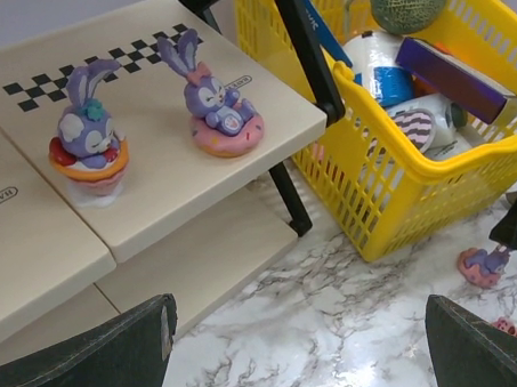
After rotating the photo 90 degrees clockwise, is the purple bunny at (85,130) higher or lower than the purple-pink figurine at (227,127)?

Higher.

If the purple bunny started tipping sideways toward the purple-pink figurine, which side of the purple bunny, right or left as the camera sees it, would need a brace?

Right.

